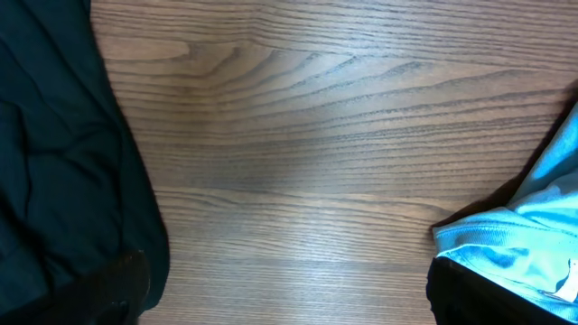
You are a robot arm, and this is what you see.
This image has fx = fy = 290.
### If you want to line up with the small white label near (561, 293), is it a left or a right move?
Right

### Looking down the gripper's axis, how far ahead of the tips is the small white label near (561, 293)?
0.12 m

### Find the gripper-frame vertical offset from the pointing axis to the small white label near (561, 293).
0.16 m down

### what's the side-to-side gap from the fingers to the cloth near (512, 243)
0.20 m to the right

### How much farther forward along the approach axis is the cloth near (512, 243) than the fingertips?
0.13 m

### Is the black garment near (79, 210) to your left, gripper-wise? Reply YES or NO.
YES

